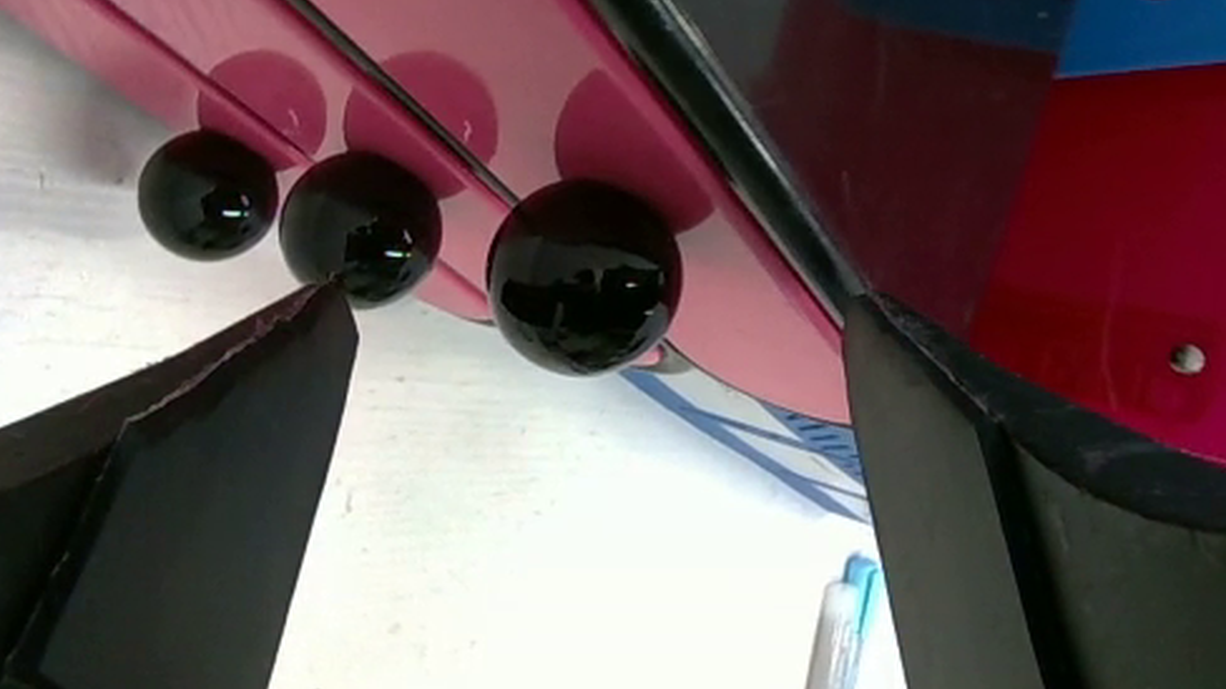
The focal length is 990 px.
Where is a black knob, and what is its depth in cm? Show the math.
Position in the image: (584, 272)
Opposite edges: (488, 276), (679, 276)
Size in pixels = 679 - 488 = 191 px
Actual size ≈ 2.9 cm
Distance from the camera = focal length · actual size / size in pixels = 990 · 2.9 / 191 = 15.0 cm
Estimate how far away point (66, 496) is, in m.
0.08
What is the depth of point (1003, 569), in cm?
8.6
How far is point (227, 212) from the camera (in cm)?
21.7
